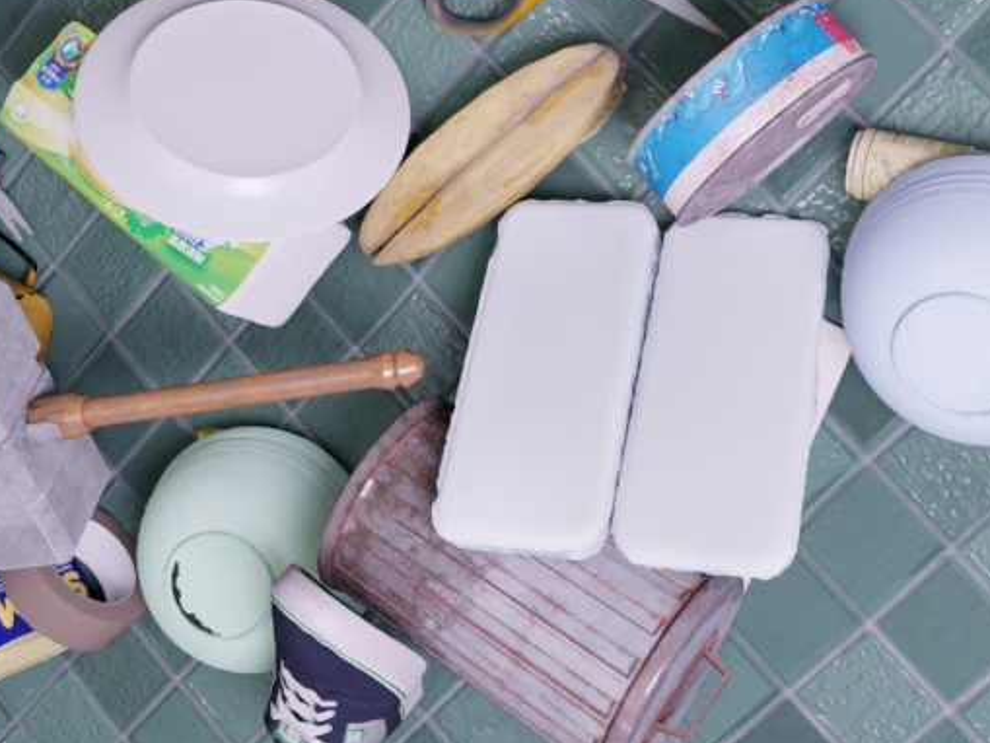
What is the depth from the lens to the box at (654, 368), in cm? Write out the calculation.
Opposite edges: (454, 396), (830, 396)
True size across the line of sight: about 19.5 cm
Size in the image = 830 - 454 = 376 px
Focal length: about 1780 px
Distance = focal length * true size / size in the image = 1780 * 19.5 / 376 = 92.3 cm
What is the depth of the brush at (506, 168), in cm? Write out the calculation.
Opposite edges: (362, 253), (619, 54)
True size across the line of sight: about 18.4 cm
Size in the image = sqrt((619 - 362)^2 + (253 - 54)^2) = 325 px
Distance = focal length * true size / size in the image = 1780 * 18.4 / 325 = 100.8 cm
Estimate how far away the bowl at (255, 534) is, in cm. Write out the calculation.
Opposite edges: (282, 428), (198, 661)
True size across the line of sight: about 14.7 cm
Size in the image = sqrt((282 - 198)^2 + (661 - 428)^2) = 248 px
Distance = focal length * true size / size in the image = 1780 * 14.7 / 248 = 105.5 cm
